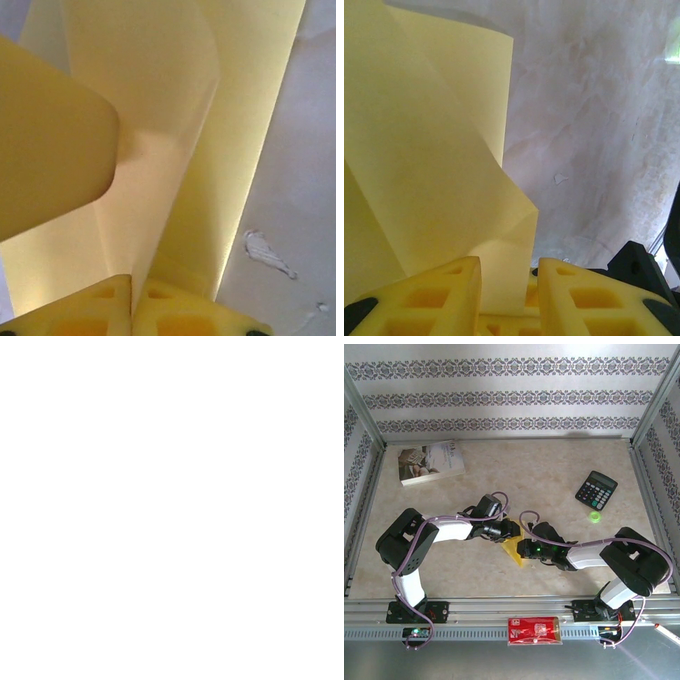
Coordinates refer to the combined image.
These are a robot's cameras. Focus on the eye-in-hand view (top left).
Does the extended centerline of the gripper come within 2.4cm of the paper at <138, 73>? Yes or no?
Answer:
No.
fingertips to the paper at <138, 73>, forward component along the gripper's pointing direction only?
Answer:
Around 1.3in.
